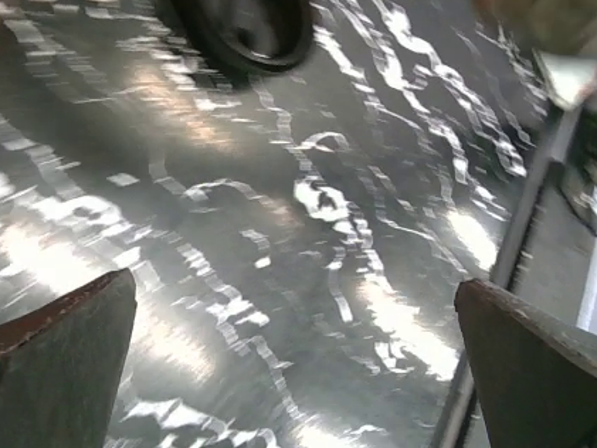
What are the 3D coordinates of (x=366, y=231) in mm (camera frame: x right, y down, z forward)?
(48, 5, 390)

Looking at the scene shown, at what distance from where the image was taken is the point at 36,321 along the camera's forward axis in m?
0.104

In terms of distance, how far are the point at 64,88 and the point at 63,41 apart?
2.4 centimetres

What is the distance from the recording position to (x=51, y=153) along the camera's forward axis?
10.32 inches

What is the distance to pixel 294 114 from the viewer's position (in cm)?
35.8

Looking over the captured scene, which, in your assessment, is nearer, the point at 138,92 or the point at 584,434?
the point at 584,434

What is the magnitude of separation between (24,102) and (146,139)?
0.198ft

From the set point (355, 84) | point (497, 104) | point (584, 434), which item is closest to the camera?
point (584, 434)

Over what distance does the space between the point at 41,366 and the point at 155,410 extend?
20.1 centimetres

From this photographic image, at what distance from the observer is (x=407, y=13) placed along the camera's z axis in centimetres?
44.2

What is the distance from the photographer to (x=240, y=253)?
0.322 metres

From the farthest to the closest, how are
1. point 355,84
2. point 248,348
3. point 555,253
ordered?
point 555,253, point 355,84, point 248,348

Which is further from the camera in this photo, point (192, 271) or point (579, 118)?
point (579, 118)

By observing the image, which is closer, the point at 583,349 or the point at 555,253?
the point at 583,349

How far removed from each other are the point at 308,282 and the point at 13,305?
170 millimetres

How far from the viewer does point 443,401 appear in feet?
1.397

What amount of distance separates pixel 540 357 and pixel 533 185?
48.7 cm

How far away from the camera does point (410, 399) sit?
0.402 m

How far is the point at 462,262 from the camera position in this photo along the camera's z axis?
0.456m

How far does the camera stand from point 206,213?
31.1 cm

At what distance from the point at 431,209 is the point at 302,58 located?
170 mm

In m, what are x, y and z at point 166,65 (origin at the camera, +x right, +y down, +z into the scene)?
(-0.072, -0.087, 0.304)

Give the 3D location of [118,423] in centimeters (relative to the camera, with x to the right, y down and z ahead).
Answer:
(-8.8, 9.7, 27.0)
